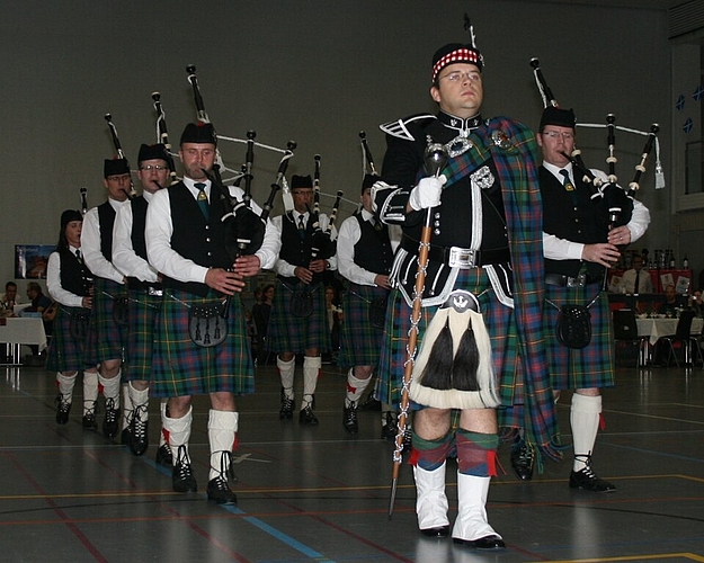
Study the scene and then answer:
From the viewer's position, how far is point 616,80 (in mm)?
18625

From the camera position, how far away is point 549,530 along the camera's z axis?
12.2ft

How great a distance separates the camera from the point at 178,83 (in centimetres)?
1631

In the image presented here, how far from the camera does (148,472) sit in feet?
16.8

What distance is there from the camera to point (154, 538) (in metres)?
3.59

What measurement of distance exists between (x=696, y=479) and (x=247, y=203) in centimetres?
226

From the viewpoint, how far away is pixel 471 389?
11.3ft

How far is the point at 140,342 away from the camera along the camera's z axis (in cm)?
566

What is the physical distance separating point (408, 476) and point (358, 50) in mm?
13110

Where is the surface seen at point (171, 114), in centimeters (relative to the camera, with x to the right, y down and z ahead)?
(-259, -240, 1627)

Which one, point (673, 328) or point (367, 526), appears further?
point (673, 328)

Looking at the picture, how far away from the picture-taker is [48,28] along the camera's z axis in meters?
15.9

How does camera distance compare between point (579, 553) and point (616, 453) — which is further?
point (616, 453)

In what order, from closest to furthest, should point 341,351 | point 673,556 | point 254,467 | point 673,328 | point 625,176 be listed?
point 673,556 < point 254,467 < point 341,351 < point 673,328 < point 625,176

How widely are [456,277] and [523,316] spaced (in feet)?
0.80

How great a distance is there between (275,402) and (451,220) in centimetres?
561

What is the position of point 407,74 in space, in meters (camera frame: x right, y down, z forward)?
(0.85, -3.20, 17.52)

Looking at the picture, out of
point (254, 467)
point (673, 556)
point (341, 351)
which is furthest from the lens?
point (341, 351)

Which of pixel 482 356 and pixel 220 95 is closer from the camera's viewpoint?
pixel 482 356

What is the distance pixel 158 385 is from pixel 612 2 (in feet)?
51.2

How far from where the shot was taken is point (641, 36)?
61.7ft

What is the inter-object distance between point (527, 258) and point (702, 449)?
2.81 meters

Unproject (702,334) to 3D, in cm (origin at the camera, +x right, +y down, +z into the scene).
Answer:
(451, 69, 1460)
